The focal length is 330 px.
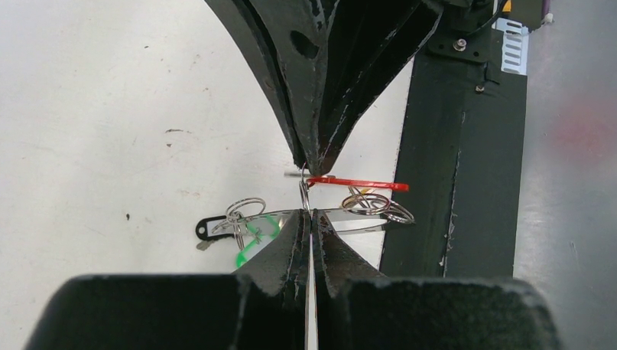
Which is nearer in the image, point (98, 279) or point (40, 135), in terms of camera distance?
point (98, 279)

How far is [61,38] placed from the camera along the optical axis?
370 millimetres

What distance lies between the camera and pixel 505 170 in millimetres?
339

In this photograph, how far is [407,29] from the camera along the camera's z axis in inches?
4.55

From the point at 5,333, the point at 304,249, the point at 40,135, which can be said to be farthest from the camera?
the point at 40,135

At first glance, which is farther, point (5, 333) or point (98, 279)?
point (5, 333)

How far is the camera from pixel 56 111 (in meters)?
0.350

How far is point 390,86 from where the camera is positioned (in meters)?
0.361

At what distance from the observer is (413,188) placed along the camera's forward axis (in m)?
0.333

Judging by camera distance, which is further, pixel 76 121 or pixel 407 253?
pixel 76 121

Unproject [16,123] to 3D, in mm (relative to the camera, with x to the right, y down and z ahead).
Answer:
(-302, -53, 346)

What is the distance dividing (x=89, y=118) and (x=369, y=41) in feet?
1.132

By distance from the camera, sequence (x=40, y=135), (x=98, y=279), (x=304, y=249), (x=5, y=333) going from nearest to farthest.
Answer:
1. (x=98, y=279)
2. (x=304, y=249)
3. (x=5, y=333)
4. (x=40, y=135)

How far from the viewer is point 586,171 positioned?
341 millimetres

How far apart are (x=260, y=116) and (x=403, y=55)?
244mm

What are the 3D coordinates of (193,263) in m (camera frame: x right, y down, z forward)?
(-0.108, 0.083, 0.314)

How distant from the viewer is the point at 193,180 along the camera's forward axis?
1.093 ft

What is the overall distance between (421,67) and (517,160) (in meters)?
0.142

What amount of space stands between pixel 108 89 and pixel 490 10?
435 millimetres

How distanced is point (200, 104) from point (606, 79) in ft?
1.496

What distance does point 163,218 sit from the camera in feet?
1.062

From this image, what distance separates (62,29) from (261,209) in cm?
30.5

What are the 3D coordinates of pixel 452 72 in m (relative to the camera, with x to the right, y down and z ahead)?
(0.161, -0.114, 0.366)
